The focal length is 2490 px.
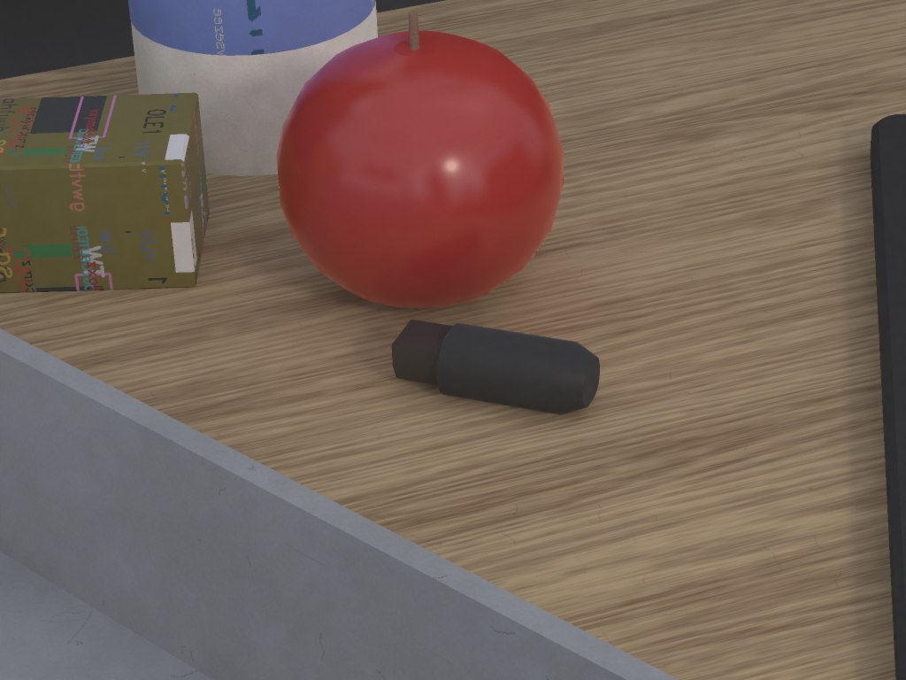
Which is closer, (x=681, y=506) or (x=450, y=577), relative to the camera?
(x=450, y=577)

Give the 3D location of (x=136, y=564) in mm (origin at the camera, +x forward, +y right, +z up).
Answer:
(546, -69, -49)

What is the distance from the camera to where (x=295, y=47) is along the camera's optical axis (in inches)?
29.14

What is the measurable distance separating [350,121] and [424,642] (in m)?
0.202

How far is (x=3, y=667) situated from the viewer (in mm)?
549

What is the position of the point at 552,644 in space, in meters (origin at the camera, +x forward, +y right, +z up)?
(0.453, 0.018, -0.055)

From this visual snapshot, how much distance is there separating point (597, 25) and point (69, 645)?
0.366 m

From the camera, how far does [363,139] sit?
25.30 inches

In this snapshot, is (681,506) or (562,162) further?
(562,162)

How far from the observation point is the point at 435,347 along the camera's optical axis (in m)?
0.640

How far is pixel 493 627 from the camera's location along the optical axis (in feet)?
1.521

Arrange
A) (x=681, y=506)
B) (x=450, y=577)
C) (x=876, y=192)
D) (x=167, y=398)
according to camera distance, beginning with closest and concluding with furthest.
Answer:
(x=450, y=577) → (x=681, y=506) → (x=167, y=398) → (x=876, y=192)

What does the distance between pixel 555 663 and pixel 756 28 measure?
42.7 cm

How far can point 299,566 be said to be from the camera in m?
0.501

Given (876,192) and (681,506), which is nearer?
(681,506)

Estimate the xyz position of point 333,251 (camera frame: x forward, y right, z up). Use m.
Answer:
(0.657, -0.032, 0.023)

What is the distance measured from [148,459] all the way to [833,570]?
6.39 inches

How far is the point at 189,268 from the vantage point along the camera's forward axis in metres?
0.696

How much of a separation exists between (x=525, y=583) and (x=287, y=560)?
0.288ft

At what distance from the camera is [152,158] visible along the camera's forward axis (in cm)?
68.1

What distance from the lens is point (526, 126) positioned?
0.654 m

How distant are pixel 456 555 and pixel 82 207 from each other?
0.169 metres

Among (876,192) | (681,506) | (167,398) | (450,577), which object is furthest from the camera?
(876,192)
